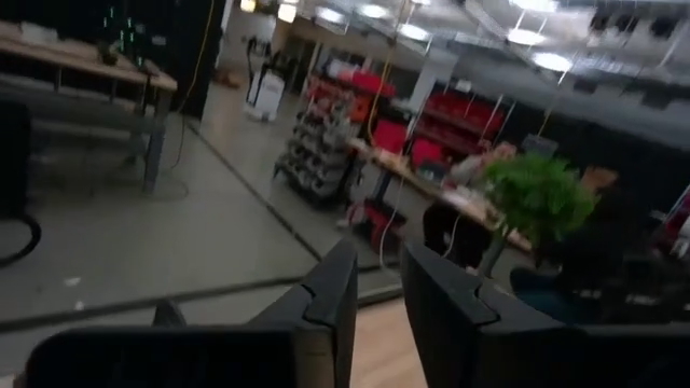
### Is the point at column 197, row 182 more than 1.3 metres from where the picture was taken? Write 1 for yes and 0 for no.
1

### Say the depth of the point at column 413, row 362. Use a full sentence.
From the viewpoint of this photo, the point at column 413, row 362 is 0.65 metres away.

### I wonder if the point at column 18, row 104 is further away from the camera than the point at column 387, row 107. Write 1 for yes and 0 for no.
0

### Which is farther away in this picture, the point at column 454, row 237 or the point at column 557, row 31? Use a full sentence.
Looking at the point at column 454, row 237 and the point at column 557, row 31, the one further back is the point at column 557, row 31.

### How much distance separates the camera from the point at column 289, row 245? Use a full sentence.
The camera is separated from the point at column 289, row 245 by 2.75 metres.

